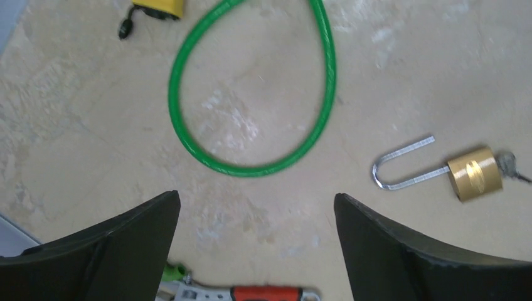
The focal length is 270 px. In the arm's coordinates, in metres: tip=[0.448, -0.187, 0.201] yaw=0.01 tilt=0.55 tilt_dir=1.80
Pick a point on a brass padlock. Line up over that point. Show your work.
Brass padlock: at (477, 170)
Going straight down, the gripper lands at: (283, 127)
Offset right in the picture ≈ 0.221 m
Offset up in the picture ≈ -0.039 m
Picture right, in the arm's axes = (cos(yaw), sin(yaw)) = (cos(0.01), sin(0.01)) = (1.000, 0.010)
Picture up, in the arm's axes = (-sin(yaw), cos(yaw)) = (-0.010, 1.000)
Move = offset right × picture right + offset up × picture up = 0.221 × (1.000, 0.010) + (-0.039) × (-0.010, 1.000) = (0.221, -0.037) m
Goal = tip + move = (0.448, -0.187) + (0.221, -0.037) = (0.669, -0.224) m
Distance to move = √(0.221² + (-0.037)²) = 0.224 m
Already lined up (within 0.02 m)? 0.224 ≥ 0.02, so no
